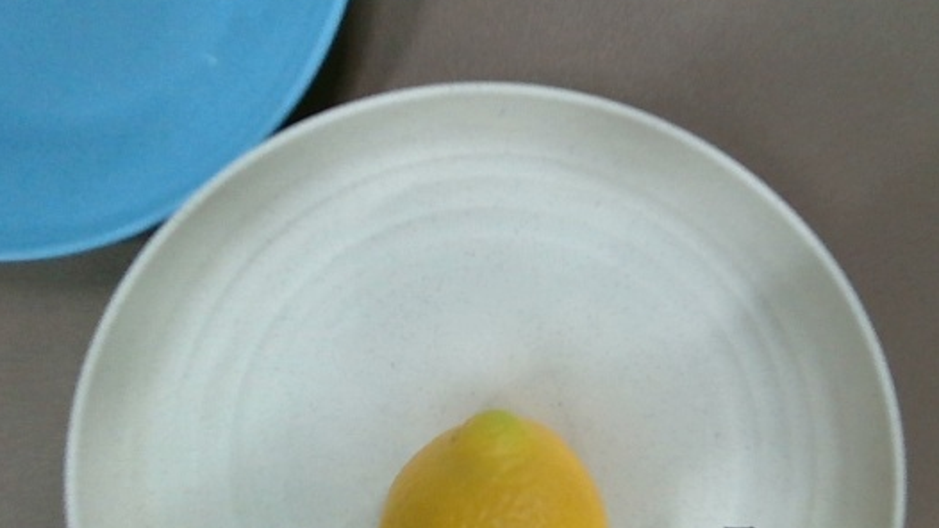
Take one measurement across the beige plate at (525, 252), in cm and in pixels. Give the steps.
Actual size: about 20.6 cm
Opposite edges: (74, 399), (895, 399)
Size in pixels = 895 - 74 = 821 px
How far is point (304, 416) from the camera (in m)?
0.20
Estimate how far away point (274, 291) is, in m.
0.18
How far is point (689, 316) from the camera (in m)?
0.19
